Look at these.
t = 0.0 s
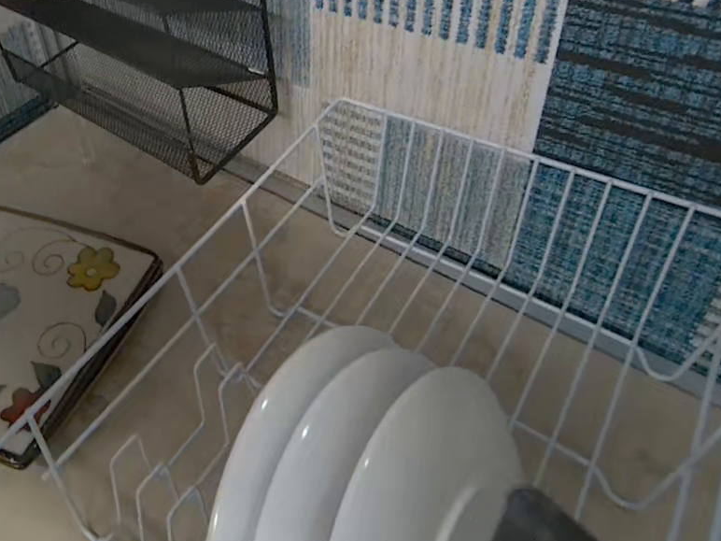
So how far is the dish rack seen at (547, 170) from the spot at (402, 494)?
About 32.9cm.
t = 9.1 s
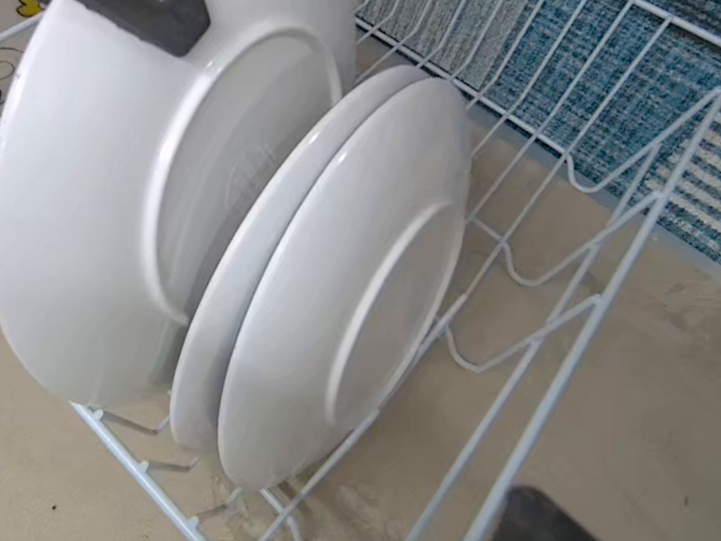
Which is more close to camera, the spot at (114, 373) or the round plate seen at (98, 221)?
The round plate seen at (98, 221).
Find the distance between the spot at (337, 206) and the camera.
About 24.3cm.
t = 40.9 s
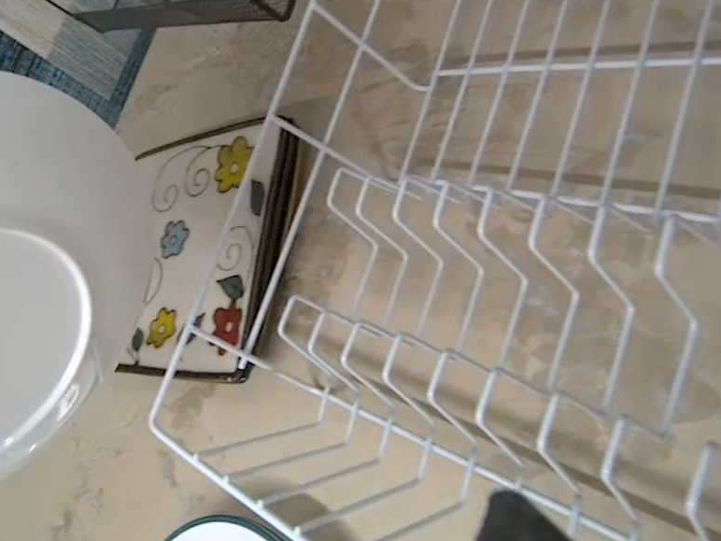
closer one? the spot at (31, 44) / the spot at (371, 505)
The spot at (371, 505).
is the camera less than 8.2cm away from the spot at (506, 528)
No.
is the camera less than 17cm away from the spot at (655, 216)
No.
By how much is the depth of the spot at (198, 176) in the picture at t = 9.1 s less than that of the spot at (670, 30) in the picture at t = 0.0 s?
26.2cm.
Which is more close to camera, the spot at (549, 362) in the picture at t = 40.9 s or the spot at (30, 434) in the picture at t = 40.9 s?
The spot at (30, 434) in the picture at t = 40.9 s.
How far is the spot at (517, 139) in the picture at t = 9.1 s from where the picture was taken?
About 56.5cm.
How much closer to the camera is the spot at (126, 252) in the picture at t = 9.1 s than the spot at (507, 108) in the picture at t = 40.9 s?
28.1cm.
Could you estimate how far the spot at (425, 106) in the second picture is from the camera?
About 28.6cm.
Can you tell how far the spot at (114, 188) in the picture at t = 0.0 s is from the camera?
About 68.9cm.
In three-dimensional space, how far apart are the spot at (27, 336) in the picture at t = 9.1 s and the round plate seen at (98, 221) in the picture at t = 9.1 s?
About 4.3cm.
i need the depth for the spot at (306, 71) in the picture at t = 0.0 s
About 62.7cm.
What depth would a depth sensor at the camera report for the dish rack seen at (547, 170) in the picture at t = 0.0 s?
About 56.4cm.
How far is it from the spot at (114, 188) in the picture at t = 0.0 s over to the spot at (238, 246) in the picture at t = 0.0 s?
About 17.8cm.
